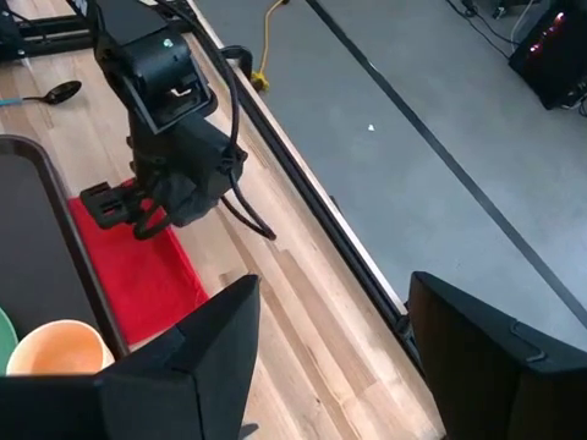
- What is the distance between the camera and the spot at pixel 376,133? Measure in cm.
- 206 cm
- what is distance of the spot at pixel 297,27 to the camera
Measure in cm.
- 241 cm
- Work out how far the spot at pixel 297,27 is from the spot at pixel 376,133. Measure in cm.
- 90 cm
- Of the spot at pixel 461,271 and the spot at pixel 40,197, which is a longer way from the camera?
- the spot at pixel 461,271
